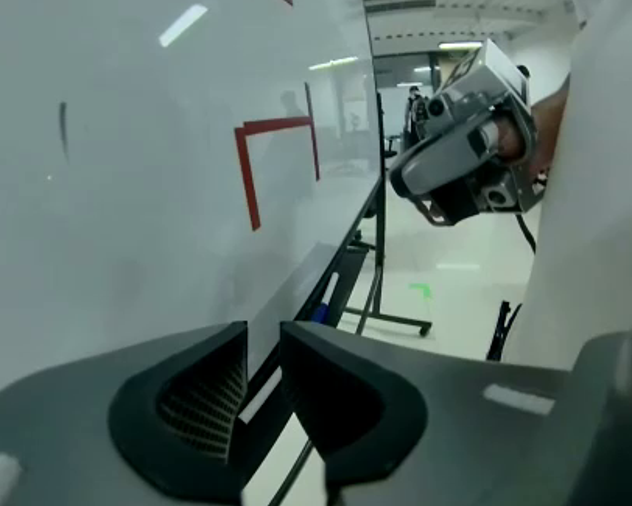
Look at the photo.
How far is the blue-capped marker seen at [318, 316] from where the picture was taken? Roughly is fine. 285 millimeters
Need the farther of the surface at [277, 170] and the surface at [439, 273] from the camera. the surface at [439, 273]
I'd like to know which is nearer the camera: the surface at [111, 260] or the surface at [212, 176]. the surface at [111, 260]
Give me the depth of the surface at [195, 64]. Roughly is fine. 98 millimeters
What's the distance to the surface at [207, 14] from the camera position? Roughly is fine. 92 millimeters
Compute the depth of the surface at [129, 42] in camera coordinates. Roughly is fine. 60 millimeters
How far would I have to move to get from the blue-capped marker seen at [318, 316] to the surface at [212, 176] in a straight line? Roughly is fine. 209 millimeters
